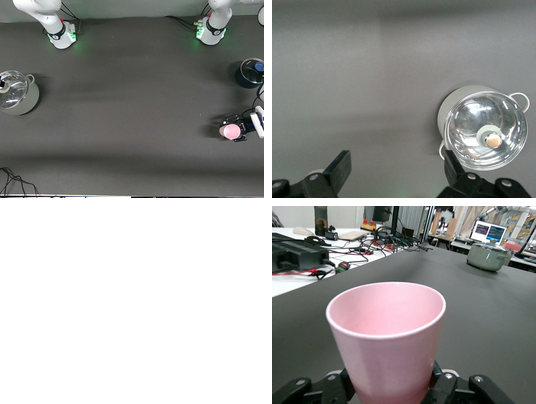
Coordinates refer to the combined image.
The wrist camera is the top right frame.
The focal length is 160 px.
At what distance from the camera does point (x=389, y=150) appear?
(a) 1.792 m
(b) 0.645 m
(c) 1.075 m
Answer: (b) 0.645 m
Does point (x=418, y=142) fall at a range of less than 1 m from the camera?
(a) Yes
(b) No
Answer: (a) Yes
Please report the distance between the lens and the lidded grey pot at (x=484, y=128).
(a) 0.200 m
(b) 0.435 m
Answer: (b) 0.435 m
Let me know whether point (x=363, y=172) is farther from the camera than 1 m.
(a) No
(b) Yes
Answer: (a) No
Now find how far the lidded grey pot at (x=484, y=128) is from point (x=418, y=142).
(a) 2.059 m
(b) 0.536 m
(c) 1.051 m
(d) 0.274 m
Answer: (d) 0.274 m
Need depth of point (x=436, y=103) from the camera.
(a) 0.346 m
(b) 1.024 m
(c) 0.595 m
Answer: (c) 0.595 m
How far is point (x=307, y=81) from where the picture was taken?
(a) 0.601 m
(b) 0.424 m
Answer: (a) 0.601 m
